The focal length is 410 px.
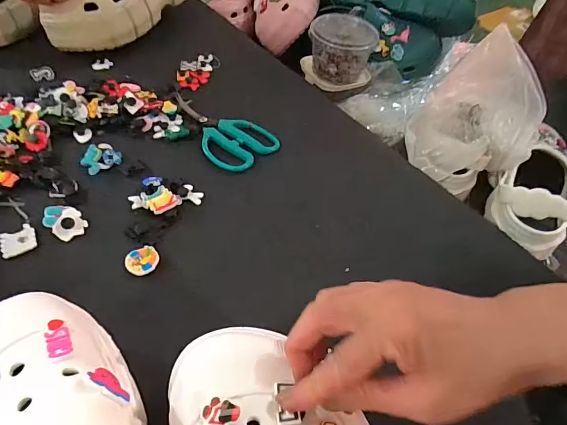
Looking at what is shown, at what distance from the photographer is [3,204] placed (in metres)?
0.405

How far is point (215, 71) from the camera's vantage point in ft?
2.052

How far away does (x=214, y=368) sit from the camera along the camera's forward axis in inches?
9.50

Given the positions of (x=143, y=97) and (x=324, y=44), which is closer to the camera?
(x=143, y=97)

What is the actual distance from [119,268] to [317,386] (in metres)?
0.218

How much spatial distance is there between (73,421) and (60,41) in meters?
0.574

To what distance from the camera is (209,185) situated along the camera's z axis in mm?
451

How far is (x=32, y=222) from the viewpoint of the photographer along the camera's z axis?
0.394m

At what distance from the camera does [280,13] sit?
0.784 m

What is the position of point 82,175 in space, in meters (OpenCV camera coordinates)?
(-0.215, -0.040, 0.440)

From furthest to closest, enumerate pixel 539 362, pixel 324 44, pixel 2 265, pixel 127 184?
pixel 324 44, pixel 127 184, pixel 2 265, pixel 539 362

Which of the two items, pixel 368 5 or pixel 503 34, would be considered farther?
pixel 368 5

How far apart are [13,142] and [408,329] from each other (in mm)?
464

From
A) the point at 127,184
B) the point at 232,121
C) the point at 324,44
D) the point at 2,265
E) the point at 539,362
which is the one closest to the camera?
the point at 539,362

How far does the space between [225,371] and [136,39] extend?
559mm

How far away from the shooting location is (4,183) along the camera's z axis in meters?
0.416

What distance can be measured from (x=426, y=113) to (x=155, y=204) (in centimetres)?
43.0

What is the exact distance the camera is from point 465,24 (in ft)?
2.524

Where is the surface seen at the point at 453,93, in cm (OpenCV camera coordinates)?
(24.9, -17.4, 59.8)

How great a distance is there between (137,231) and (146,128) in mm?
166

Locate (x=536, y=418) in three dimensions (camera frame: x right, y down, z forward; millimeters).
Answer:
(408, 332, 659)

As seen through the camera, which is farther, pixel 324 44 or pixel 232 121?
pixel 324 44

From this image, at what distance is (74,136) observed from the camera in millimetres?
483
